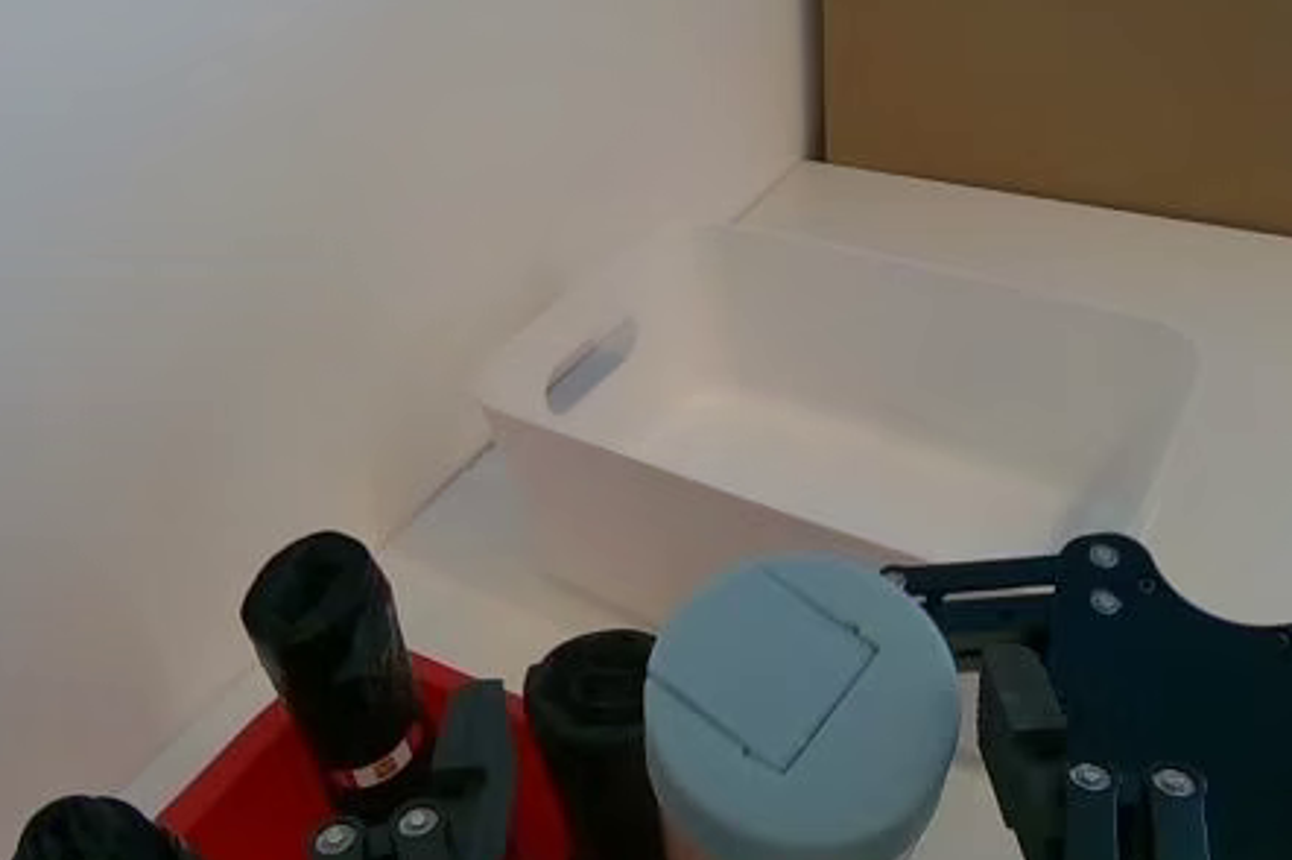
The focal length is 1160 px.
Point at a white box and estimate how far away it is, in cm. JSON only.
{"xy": [735, 396], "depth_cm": 68.8}
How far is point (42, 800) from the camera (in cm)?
47.2
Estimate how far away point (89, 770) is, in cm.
48.9
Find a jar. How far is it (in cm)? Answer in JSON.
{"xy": [799, 712], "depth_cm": 17.2}
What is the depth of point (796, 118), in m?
0.977
